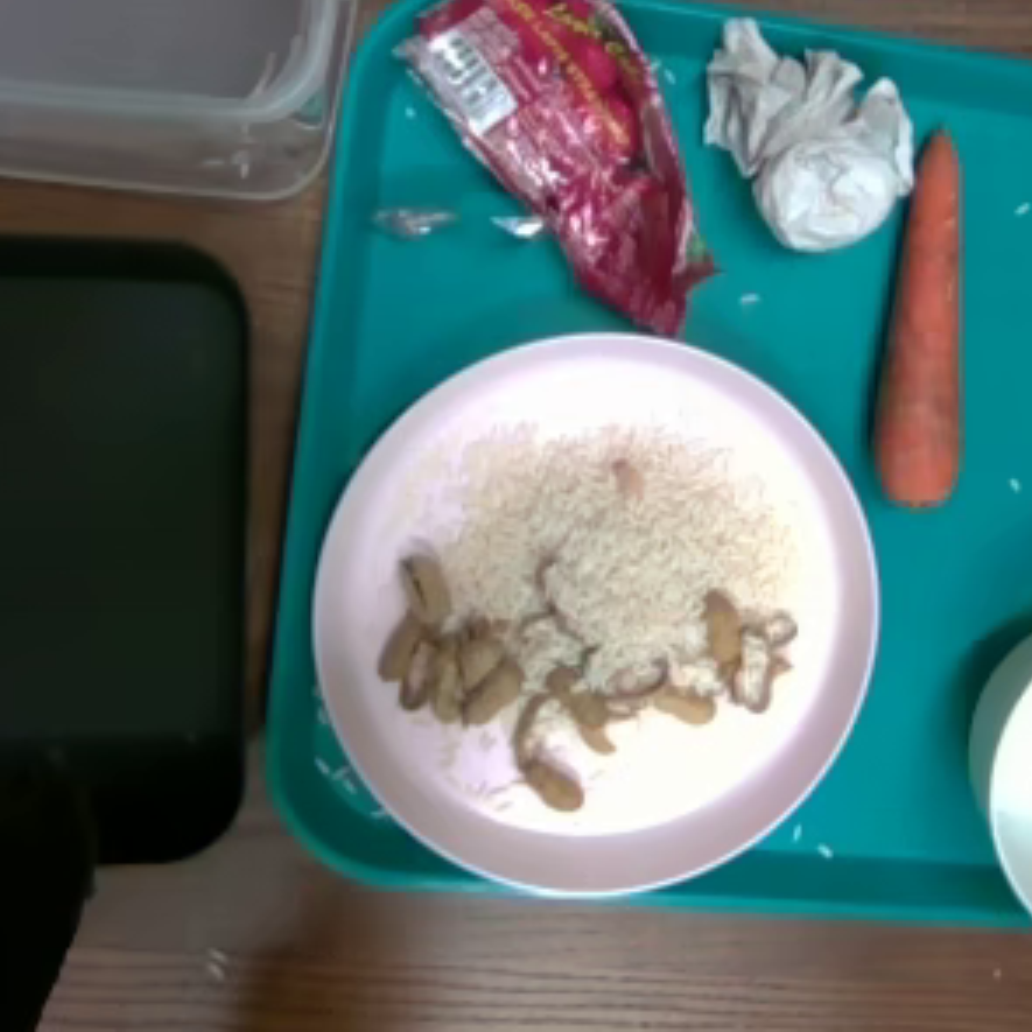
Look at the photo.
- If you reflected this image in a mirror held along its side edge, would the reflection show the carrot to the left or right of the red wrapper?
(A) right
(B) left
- (B)
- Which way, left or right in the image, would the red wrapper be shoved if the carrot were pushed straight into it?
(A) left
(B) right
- (A)
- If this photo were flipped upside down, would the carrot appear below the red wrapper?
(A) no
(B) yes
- (A)
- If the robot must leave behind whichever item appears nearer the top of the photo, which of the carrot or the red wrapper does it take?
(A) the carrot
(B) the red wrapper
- (A)
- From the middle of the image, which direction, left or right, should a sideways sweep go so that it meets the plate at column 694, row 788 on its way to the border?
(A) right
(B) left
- (A)
